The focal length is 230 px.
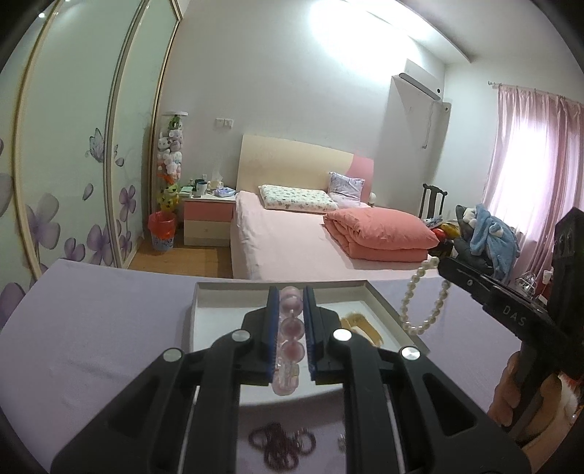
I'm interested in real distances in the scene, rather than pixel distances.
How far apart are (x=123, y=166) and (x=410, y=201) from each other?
3.249 meters

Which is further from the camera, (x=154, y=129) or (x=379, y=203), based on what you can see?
(x=379, y=203)

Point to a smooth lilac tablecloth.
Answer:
(102, 328)

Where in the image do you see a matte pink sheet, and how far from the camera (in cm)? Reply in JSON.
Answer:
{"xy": [292, 241], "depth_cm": 135.8}

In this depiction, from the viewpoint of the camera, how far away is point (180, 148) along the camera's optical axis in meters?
1.699

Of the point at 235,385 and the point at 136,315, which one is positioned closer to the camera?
the point at 235,385

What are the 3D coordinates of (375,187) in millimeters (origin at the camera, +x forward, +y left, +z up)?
(2536, -1025, 613)

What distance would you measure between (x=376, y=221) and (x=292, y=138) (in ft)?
4.172

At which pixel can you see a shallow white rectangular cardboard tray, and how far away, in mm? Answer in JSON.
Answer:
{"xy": [204, 292], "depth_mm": 335}

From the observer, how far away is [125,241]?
53.47 inches

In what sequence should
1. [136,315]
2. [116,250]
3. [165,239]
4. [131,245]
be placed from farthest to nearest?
[165,239] → [131,245] → [116,250] → [136,315]

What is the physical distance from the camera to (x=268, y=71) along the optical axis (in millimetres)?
1713

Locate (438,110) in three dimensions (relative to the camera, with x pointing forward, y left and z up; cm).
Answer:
(231.1, -211.3, 183.3)

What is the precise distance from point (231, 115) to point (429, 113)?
2.591 meters

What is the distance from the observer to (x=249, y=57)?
1.597 metres

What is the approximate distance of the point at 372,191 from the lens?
8.363ft

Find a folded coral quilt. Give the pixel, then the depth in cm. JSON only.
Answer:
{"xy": [380, 233], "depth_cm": 123.3}

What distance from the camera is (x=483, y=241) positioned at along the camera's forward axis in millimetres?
1414

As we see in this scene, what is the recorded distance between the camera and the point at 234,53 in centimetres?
154.1

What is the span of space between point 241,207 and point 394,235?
3.774ft

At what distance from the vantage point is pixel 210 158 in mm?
1932
